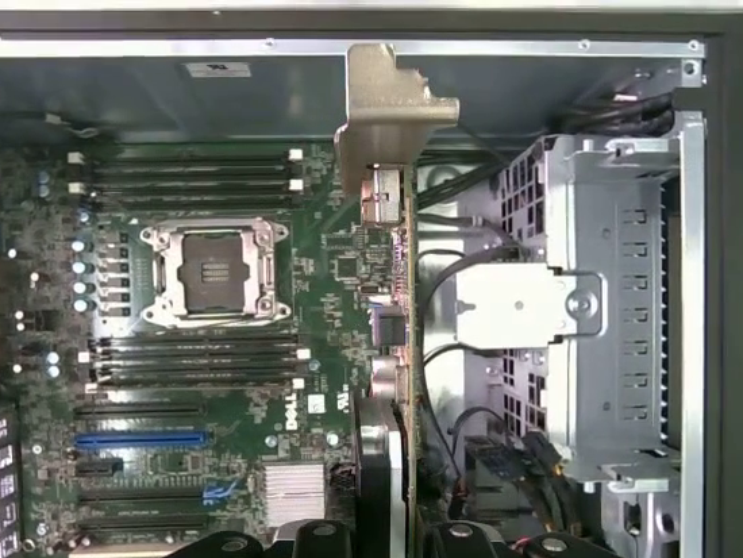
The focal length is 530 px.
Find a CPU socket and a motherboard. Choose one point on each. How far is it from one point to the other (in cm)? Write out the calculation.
CPU socket: pixel (215, 269), depth ≈ 37.1 cm
Motherboard: pixel (193, 284), depth ≈ 37.1 cm
Gap across the image ≈ 1.8 cm
Depth gap = 37.1 - 37.1 = 0.0 cm
Distance = √(gap across the image² + depth gap²) = √(1.8² + 0.0²) = 1.8 cm
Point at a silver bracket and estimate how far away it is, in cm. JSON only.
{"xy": [392, 108], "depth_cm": 11.9}
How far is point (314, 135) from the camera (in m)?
0.366
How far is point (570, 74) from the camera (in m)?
0.261
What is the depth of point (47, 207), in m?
0.368
